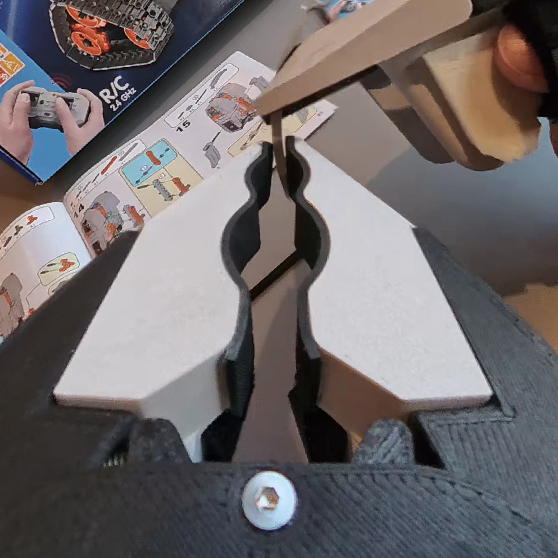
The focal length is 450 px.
### quick check: point (x=407, y=436) or point (x=275, y=332) closer to cam?
point (x=407, y=436)

### Estimate the distance from the camera to point (x=158, y=334). Measure in cm.
approximately 7.7 cm

### Compute the depth of point (x=67, y=341) in camera coordinates. Measure in cm.
approximately 7.7 cm

### Looking at this photo, what's the depth of point (x=9, y=347) in cm?
approximately 7.6 cm

### From the camera, how far is point (x=21, y=435) in cm?
approximately 6.6 cm

### Checking: how far is point (x=552, y=491) from my camera right now in cm?
approximately 6.0 cm

### Calculate the distance from point (x=275, y=332) to point (x=9, y=347). Measure in cm.
approximately 16.8 cm

